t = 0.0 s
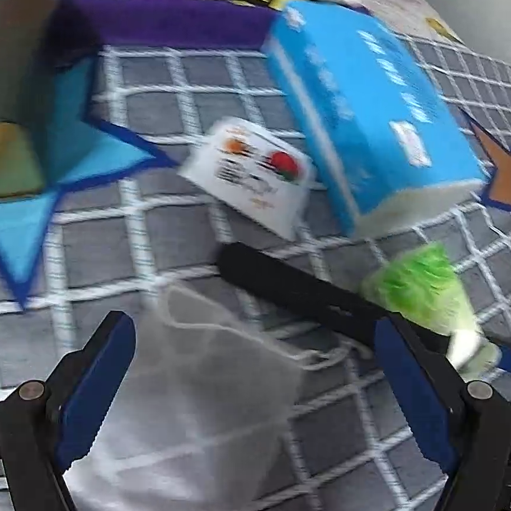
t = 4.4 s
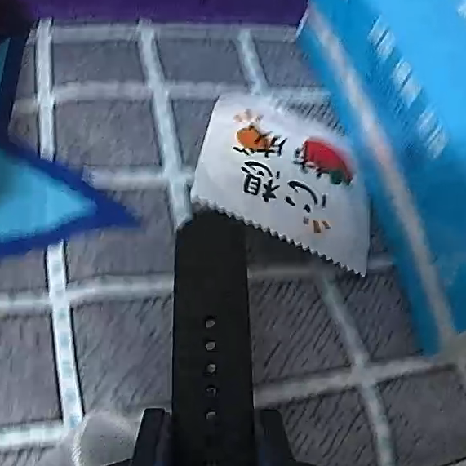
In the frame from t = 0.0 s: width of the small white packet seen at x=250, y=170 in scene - 7 centimeters.
